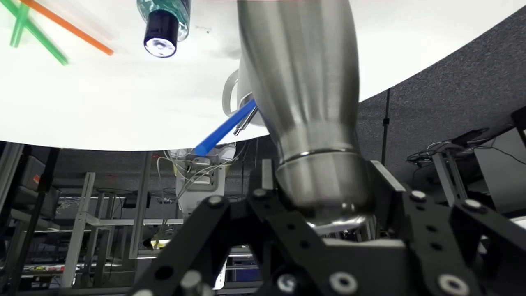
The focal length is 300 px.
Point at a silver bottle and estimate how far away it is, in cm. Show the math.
Location: (305, 102)
Endpoints: (259, 109), (358, 99)
Span in the image = sqrt((358 - 259)^2 + (109 - 99)^2) = 100 px
Real span ≈ 5.2 cm
Depth = focal length * real span / span in the image = 300 * 5.2 / 100 = 15.6 cm
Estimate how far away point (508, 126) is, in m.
2.554
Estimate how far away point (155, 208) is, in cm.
458.7
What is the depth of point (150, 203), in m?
4.594
